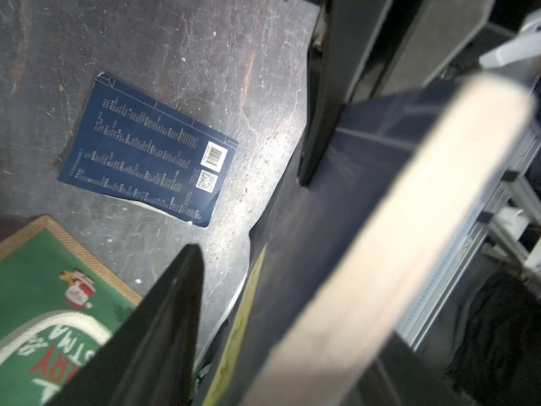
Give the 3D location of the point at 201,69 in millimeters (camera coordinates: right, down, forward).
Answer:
(-106, -190, 332)

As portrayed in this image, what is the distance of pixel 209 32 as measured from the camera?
0.335 meters

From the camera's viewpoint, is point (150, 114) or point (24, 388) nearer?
point (24, 388)

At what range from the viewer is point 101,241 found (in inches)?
11.15

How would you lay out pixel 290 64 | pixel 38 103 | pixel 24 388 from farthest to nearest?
pixel 290 64 > pixel 38 103 > pixel 24 388

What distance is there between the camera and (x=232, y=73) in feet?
1.145

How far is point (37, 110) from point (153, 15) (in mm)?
196

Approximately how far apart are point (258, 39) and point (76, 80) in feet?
0.883

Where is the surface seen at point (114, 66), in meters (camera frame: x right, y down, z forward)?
(-0.214, -0.174, 0.288)

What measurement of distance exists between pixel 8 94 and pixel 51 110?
4.4 centimetres

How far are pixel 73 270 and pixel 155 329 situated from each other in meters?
0.292

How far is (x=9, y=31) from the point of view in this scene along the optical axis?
24.4 centimetres

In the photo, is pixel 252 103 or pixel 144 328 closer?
pixel 144 328

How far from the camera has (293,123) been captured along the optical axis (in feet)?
1.270

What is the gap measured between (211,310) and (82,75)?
0.352 metres

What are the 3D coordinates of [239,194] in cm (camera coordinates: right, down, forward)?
(-5.0, -1.3, 35.6)

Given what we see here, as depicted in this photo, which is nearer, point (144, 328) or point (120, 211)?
point (144, 328)

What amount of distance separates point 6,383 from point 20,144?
9.31 inches

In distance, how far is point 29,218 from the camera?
0.833ft

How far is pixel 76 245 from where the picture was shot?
0.274m

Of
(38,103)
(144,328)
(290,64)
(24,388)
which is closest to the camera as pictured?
(144,328)

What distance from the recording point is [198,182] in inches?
12.99

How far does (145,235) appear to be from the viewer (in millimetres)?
303
